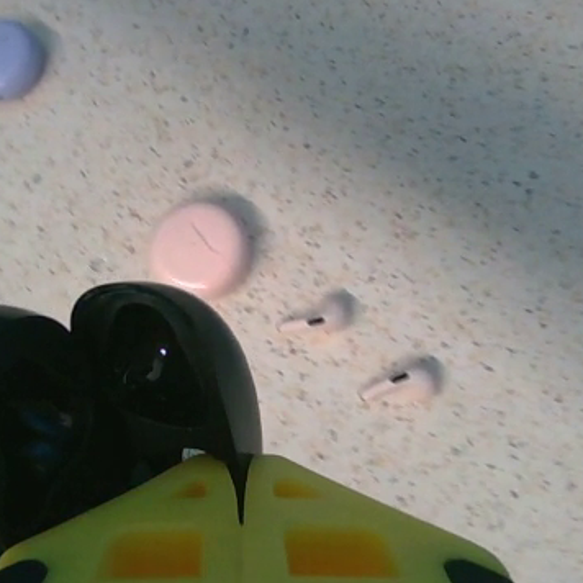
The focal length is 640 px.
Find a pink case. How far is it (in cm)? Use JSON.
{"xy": [198, 248], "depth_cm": 30.4}
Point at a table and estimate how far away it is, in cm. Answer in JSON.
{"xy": [526, 49], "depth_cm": 32.7}
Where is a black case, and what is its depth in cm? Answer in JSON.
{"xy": [35, 426], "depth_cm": 8.0}
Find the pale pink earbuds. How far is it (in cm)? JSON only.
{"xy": [321, 316], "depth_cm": 29.7}
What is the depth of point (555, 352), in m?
0.281
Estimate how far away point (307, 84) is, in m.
0.342
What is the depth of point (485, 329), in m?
0.289
